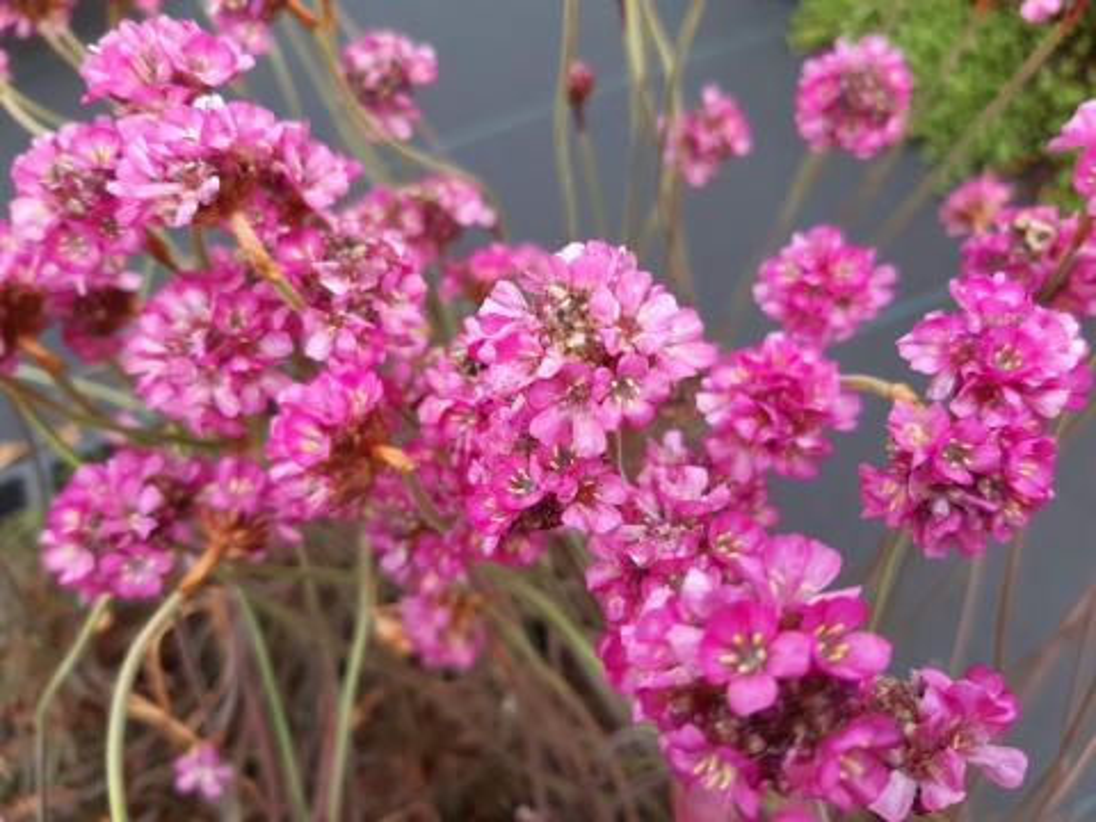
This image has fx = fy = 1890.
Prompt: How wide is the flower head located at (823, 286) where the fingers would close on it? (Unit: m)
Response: I'd put it at 0.019 m.

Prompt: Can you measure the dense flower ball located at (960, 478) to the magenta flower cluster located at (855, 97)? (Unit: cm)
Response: It comes to 11.7 cm.

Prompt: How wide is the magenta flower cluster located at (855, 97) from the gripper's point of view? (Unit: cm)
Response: Probably around 1.9 cm.

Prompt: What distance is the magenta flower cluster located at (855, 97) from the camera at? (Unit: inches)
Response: Maybe 11.7 in.

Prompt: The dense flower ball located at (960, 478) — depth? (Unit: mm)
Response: Approximately 196 mm.

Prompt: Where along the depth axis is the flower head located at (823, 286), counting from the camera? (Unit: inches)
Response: The camera is 10.3 in from the flower head located at (823, 286).

